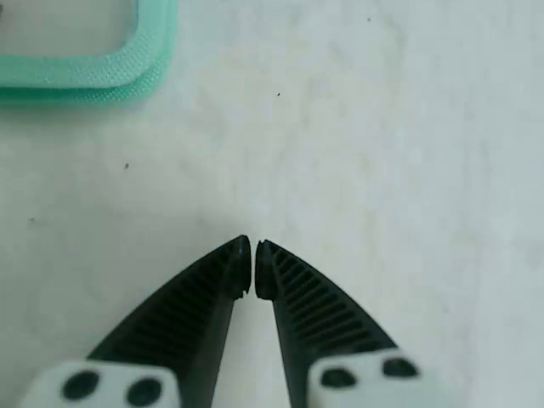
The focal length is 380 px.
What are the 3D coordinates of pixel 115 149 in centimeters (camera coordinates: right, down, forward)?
(-6.9, -2.3, 16.0)

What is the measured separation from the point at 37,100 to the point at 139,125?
0.131 ft

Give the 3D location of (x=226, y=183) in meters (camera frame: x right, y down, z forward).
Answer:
(-0.023, -0.009, 0.164)

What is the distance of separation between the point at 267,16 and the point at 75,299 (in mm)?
144

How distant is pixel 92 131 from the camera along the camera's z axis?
16.0cm

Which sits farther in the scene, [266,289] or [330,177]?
[330,177]

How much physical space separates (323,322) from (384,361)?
0.019 metres

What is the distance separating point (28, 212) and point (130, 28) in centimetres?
8.6

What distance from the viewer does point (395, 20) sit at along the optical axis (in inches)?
6.85

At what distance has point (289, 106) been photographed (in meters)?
0.169

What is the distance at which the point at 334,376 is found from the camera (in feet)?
0.259

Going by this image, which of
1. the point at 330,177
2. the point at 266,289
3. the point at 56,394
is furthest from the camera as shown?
the point at 330,177

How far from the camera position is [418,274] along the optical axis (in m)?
0.167

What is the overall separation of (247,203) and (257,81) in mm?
54

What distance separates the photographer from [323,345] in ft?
0.292

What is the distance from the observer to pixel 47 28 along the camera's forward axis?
158 mm

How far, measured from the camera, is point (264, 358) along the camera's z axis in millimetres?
156

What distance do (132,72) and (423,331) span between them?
0.160 meters

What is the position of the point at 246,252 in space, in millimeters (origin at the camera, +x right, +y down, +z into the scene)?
(-12, 17, 132)

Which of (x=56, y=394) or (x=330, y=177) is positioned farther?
(x=330, y=177)

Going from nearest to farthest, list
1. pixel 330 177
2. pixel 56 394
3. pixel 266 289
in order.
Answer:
1. pixel 56 394
2. pixel 266 289
3. pixel 330 177

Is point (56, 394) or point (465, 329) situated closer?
point (56, 394)

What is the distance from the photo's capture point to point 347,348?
0.287ft
